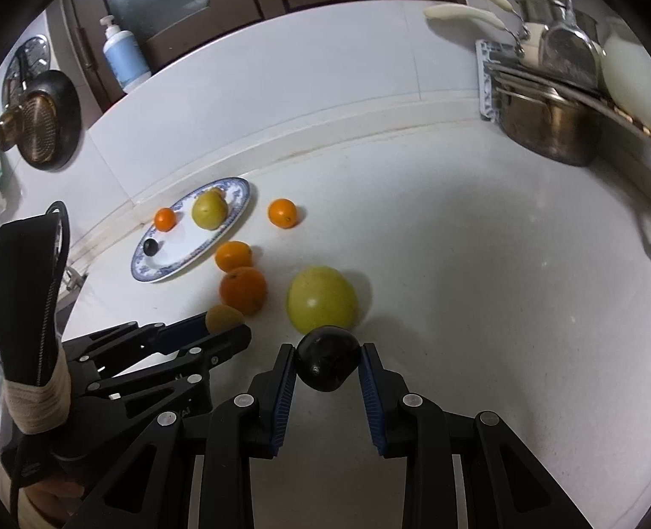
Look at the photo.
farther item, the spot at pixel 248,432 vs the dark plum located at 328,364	the dark plum located at 328,364
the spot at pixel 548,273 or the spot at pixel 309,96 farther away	the spot at pixel 309,96
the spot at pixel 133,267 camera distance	0.313 metres
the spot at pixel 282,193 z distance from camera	0.338 metres
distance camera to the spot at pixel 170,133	0.353 metres
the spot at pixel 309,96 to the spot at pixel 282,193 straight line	0.181 metres
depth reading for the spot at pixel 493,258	0.186 metres
